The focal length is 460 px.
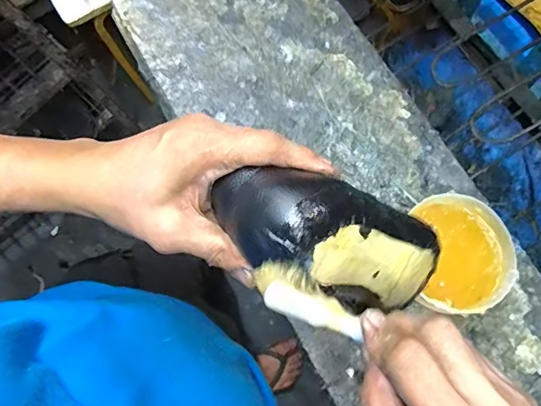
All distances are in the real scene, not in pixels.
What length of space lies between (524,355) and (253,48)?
60.7cm

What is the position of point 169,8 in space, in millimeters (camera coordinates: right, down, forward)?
(-175, -341, 795)

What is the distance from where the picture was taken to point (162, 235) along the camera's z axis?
29.6 cm

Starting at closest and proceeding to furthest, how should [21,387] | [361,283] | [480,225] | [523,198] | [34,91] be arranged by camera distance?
[21,387]
[361,283]
[480,225]
[34,91]
[523,198]

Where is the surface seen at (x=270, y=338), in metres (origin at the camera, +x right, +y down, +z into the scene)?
(0.003, 0.370, 1.314)

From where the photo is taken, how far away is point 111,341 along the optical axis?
1.097ft

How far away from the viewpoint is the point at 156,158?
0.290 metres

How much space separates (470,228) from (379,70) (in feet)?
0.972

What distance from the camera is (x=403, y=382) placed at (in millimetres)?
245

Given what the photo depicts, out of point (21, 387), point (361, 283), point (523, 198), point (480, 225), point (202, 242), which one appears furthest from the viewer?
point (523, 198)

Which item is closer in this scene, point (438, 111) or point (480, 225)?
point (480, 225)

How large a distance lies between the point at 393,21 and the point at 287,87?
2.709 feet

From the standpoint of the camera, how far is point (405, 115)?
71.7cm

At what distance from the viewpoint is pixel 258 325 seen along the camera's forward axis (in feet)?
4.336

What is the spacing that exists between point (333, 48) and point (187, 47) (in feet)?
0.798

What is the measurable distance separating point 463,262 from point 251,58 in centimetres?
45.1

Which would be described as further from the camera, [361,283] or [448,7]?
[448,7]

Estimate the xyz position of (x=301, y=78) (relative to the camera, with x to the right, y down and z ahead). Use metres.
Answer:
(0.051, -0.203, 0.736)

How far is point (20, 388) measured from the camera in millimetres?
247

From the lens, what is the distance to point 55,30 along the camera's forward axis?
1.426m

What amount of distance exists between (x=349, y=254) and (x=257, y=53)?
0.526m

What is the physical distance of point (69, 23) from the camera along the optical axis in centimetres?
102.3

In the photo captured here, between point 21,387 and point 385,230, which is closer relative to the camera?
point 21,387
